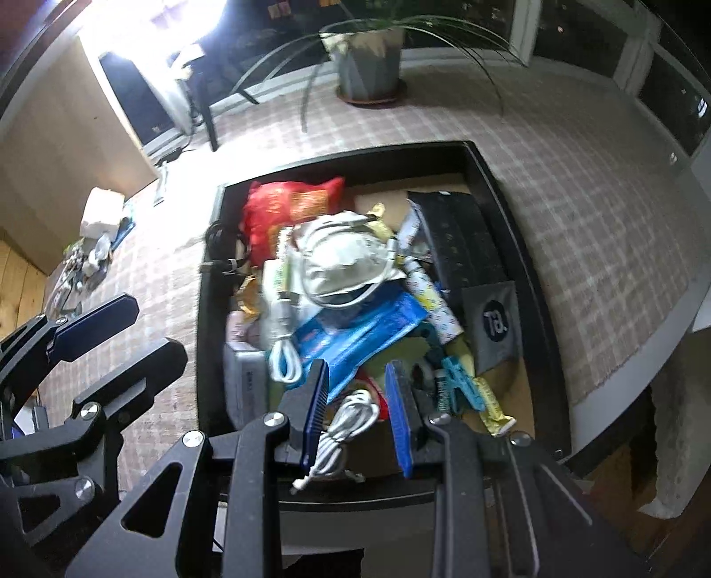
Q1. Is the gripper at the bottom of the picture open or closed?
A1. The gripper is open.

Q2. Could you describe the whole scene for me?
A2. A black tray full of mixed odds and ends, including white cables, a blue packet and a red bag, sits on a checked tablecloth. Dark robotic gripper parts reach in from the bottom and left, and a potted plant stands behind the tray near the windows. A bright light shines at the upper left, and it looks dark outside.

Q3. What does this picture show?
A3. It shows a robot gripper in front of a black tray of jumbled small items on a cloth-covered table by some windows.

Q4. Distance of point x=176, y=249 from camera < 56 centimeters?
A4. yes

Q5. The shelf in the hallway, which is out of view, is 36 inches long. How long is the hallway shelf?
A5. 36 inches

Q6. What's the depth of the black tray @ x=484, y=182 in this frame? Measure in cm. Just the number.
A6. 27.3

